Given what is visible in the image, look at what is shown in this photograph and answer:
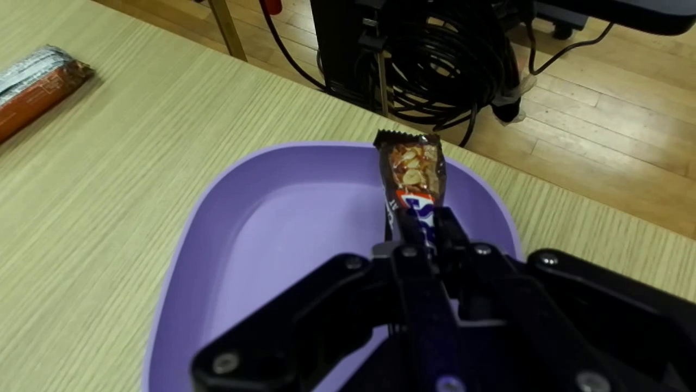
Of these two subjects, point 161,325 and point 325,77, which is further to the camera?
point 325,77

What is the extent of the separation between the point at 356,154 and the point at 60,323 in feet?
0.655

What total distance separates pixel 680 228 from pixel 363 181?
42.22 inches

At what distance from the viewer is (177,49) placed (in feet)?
1.055

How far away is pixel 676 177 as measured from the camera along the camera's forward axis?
103.3 cm

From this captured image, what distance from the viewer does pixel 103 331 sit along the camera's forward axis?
0.227 meters

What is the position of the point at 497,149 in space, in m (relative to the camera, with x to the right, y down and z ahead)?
(0.404, -0.127, 1.094)

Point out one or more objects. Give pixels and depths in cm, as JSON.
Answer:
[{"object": "purple plate", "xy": [294, 239], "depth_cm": 24.5}, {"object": "wrapped snack bar", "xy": [414, 165], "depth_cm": 18.0}]

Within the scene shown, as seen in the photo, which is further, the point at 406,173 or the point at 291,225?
the point at 291,225

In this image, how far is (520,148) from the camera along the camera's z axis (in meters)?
1.093

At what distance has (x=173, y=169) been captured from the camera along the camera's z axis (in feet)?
0.895

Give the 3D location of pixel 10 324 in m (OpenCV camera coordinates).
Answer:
(-0.196, 0.074, 0.231)

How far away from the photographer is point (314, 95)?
29.6 cm

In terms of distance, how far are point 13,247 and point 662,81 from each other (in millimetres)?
1495

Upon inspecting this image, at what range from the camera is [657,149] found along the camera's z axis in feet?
3.513

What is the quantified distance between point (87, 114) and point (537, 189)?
0.324m

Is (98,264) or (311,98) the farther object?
(311,98)

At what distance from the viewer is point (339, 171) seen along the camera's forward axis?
26.1cm
